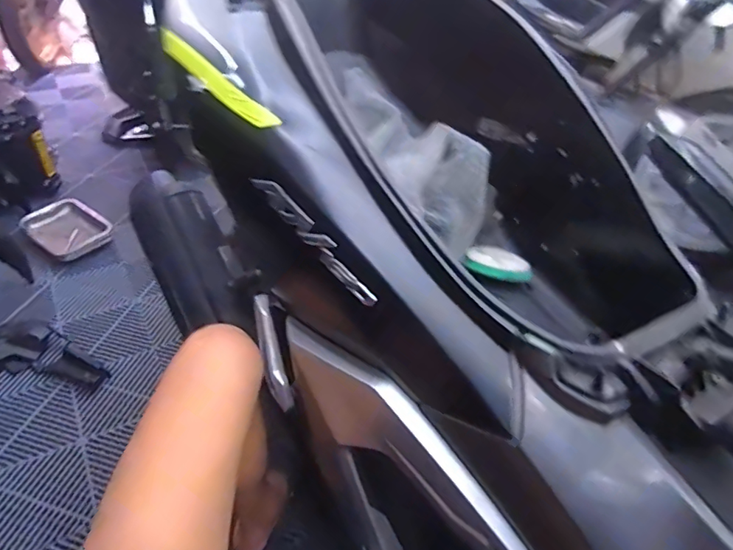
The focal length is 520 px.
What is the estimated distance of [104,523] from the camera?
1.572 feet

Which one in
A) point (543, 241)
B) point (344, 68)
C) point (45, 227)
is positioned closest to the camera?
point (543, 241)

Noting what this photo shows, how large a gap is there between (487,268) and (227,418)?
1.162 ft

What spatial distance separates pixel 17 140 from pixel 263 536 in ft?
5.121

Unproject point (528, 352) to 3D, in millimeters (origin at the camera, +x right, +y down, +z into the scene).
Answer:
(131, 64, 430)

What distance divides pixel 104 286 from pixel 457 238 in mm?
1233

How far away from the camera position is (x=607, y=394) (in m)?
0.413

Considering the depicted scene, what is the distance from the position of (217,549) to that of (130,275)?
1.165 metres

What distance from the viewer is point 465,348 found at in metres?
0.443

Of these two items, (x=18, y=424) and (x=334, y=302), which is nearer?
(x=334, y=302)

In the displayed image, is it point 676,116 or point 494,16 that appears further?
point 676,116

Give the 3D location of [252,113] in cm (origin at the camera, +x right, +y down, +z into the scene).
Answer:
(-11.2, -15.8, 50.4)

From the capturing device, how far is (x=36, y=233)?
1.580m

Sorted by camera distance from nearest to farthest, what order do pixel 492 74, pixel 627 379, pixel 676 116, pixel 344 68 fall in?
1. pixel 627 379
2. pixel 344 68
3. pixel 492 74
4. pixel 676 116

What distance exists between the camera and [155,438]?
0.498 m

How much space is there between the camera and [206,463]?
0.494m

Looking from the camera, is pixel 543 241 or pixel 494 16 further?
pixel 494 16

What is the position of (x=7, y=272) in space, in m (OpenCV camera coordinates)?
(-1.093, -0.009, 1.497)

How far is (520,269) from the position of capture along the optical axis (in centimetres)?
65.0

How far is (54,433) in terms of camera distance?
3.561 ft

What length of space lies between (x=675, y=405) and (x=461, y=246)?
0.292m

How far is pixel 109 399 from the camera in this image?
1150 mm

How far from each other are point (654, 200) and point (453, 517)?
1593 millimetres
